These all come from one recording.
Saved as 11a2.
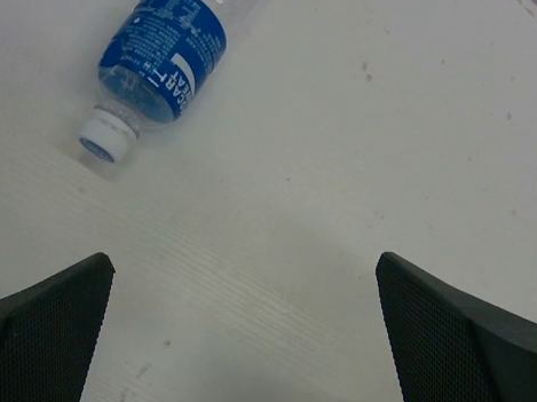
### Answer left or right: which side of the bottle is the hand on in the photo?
right

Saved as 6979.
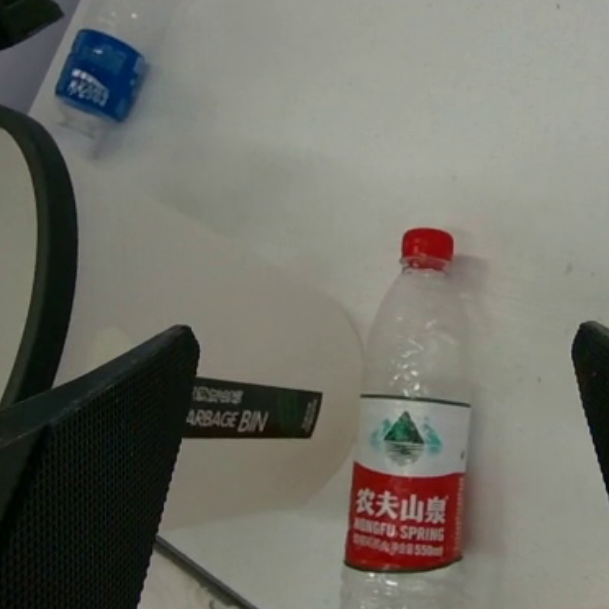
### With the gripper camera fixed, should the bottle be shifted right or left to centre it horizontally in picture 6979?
left

